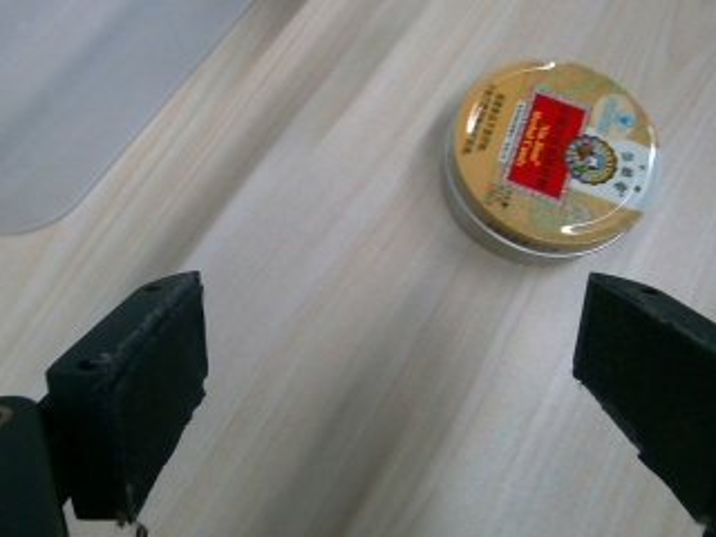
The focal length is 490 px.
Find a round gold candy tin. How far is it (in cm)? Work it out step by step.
Pixel: (551, 153)
Edge pixels: (446, 159), (656, 159)
Apparent span = 656 − 446 = 210 px
Actual span ≈ 7.0 cm
Depth = focal length × actual span ÷ apparent span = 490 × 7.0 ÷ 210 = 16.3 cm
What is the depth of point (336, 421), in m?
0.158
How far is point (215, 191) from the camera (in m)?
0.179
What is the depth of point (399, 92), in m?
0.193
